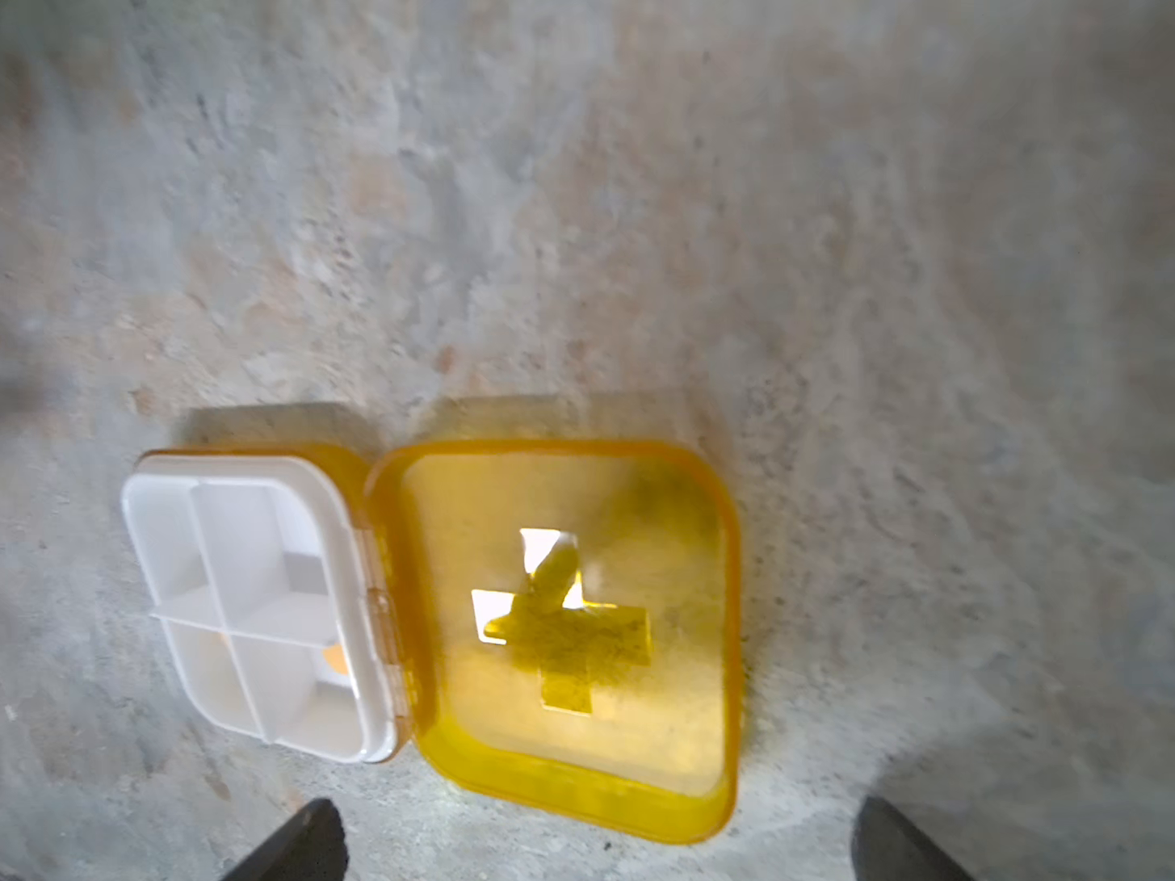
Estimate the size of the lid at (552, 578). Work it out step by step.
True size ≈ 7.8 cm
Edges: (550, 442), (558, 811)
Size in the image = sqrt((558 - 550)^2 + (811 - 442)^2) = 369 px
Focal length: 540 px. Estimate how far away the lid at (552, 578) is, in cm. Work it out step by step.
Depth = focal length * true size / size in the image = 540 * 7.8 / 369 = 11.4 cm
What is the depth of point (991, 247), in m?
0.068
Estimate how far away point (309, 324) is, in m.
0.112
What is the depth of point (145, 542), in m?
0.136
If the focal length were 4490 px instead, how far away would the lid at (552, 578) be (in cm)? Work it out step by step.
Depth = focal length * true size / size in the image = 4490 * 7.8 / 369 = 94.9 cm
